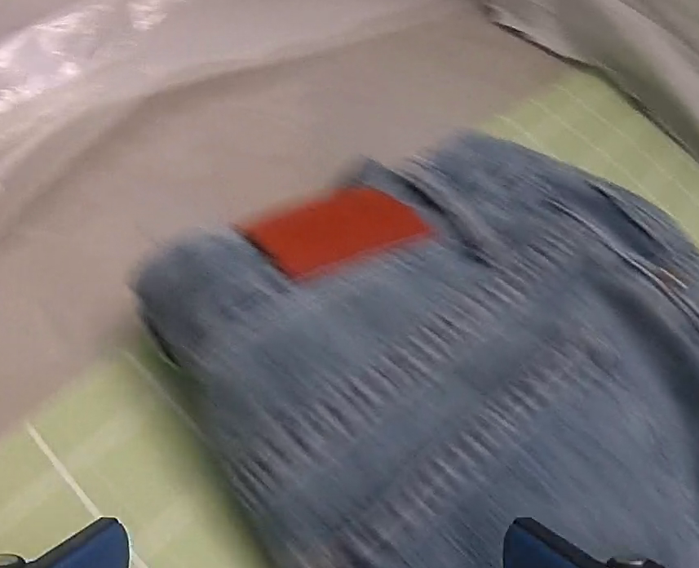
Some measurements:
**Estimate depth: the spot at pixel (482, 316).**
8.4 inches

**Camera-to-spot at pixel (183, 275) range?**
7.9 inches

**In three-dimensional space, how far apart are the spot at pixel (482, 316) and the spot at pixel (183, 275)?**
4.1 inches

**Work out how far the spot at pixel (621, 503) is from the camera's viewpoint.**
7.5 inches

